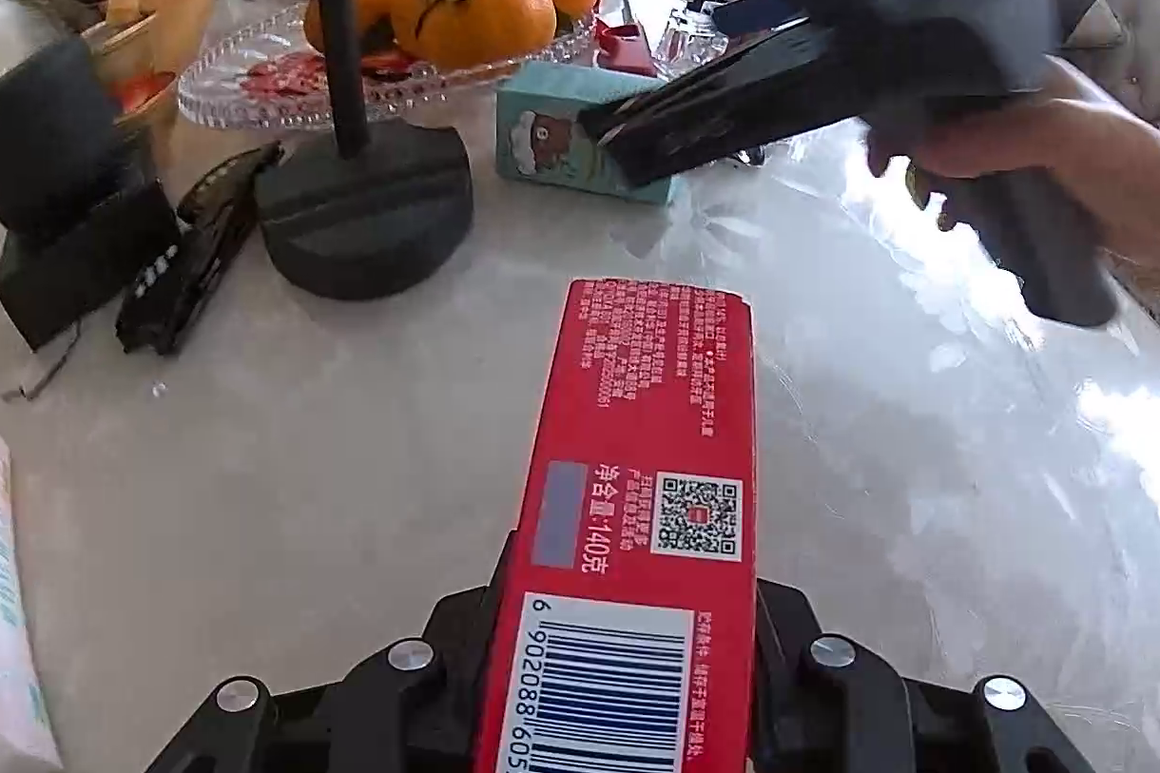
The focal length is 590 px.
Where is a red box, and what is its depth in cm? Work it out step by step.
Location: (628, 627)
Edge pixels: (497, 588), (756, 614)
Span in the image = sqrt((756 - 497)^2 + (614 - 588)^2) = 260 px
Physical span ≈ 3.6 cm
Depth = focal length * physical span / span in the image = 590 * 3.6 / 260 = 8.2 cm
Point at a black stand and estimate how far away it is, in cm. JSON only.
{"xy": [364, 208], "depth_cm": 21.2}
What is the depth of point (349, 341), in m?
0.19
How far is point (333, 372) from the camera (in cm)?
18.5
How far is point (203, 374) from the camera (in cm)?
17.8
